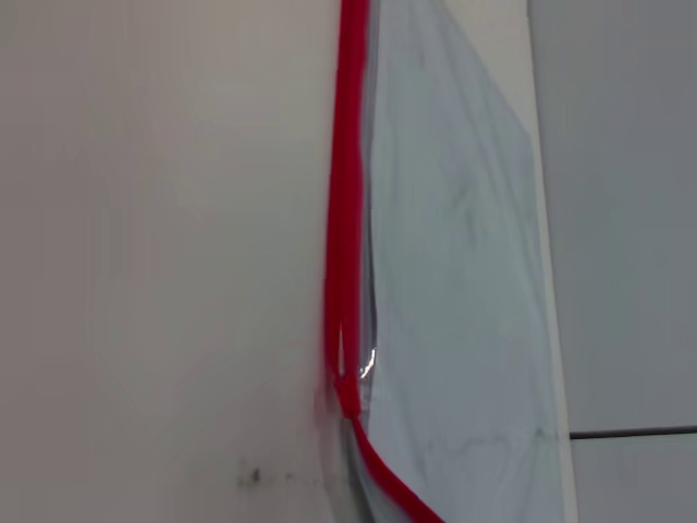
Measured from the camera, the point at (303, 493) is 7in away.
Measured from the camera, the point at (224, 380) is 6in away.
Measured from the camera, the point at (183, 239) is 6in away.
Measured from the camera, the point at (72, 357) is 5in away.
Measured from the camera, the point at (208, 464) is 6in away.
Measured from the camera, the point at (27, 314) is 5in away.
